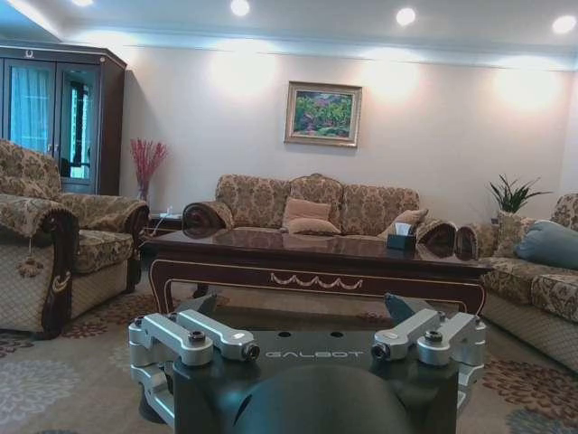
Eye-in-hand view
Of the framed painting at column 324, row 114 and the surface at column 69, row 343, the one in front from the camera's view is the surface at column 69, row 343.
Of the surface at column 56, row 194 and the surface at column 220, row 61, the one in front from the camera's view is the surface at column 56, row 194.
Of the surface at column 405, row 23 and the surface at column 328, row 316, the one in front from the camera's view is the surface at column 328, row 316.
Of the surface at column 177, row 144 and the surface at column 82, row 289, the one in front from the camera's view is the surface at column 82, row 289.
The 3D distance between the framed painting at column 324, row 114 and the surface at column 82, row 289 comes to 2.88 m.
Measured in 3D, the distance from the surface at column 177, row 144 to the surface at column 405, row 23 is 2.64 m.
